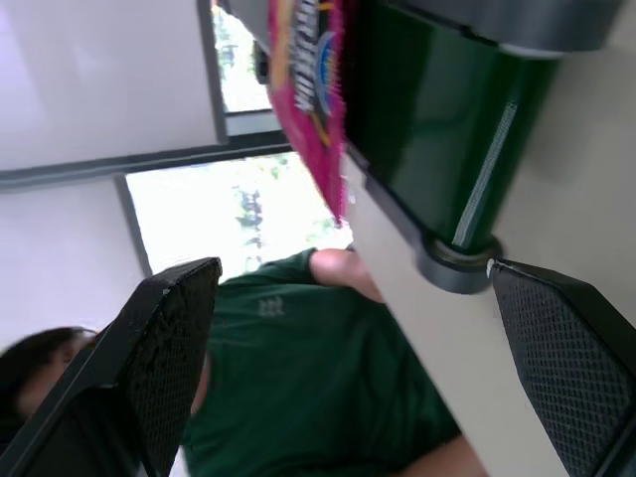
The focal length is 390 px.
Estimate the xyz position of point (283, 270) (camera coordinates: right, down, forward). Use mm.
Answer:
(-75, 68, 890)

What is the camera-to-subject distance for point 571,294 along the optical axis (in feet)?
0.23

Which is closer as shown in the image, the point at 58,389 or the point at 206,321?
the point at 58,389

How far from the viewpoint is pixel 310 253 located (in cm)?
89.3

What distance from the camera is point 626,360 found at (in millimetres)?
59

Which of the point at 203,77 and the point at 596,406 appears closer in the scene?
the point at 596,406

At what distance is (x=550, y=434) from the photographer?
78mm

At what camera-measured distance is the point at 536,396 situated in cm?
8.3

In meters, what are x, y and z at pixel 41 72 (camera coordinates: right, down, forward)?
(-0.605, -0.373, 0.849)

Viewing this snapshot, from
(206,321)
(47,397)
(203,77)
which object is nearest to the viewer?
(47,397)

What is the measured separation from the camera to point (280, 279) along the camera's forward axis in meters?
0.89

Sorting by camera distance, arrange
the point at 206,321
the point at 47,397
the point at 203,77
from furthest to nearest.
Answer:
the point at 203,77 > the point at 206,321 > the point at 47,397

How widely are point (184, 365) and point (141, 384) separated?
0.054 ft

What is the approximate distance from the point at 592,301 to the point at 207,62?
3.342ft

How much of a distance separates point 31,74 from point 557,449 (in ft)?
3.61

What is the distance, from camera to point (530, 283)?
0.269 feet

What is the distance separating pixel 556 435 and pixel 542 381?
10 millimetres

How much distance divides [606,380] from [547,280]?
0.070 feet

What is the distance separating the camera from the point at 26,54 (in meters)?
0.82

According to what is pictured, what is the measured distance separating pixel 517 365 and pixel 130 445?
0.08 m

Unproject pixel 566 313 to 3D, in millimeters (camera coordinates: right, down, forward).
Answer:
(45, 13, 70)

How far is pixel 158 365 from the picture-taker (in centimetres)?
6.6

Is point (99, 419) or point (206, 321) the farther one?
point (206, 321)
